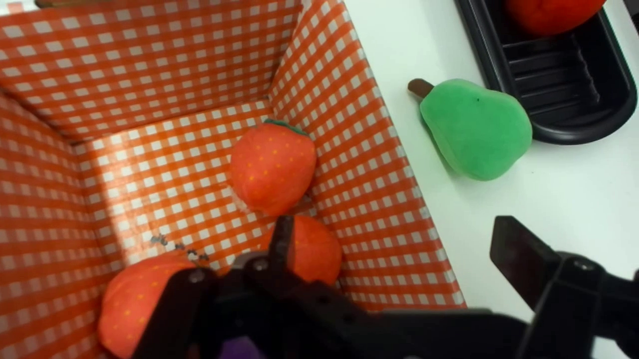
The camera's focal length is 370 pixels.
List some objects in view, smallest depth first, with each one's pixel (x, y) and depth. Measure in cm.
red plush tomato: [131, 298], 17.4 cm
red plush tomato: [316, 254], 20.0 cm
red plush tomato: [272, 165], 20.4 cm
red checkered box: [121, 122], 21.9 cm
green plush pear: [480, 132], 25.4 cm
black plastic tray: [577, 86], 35.5 cm

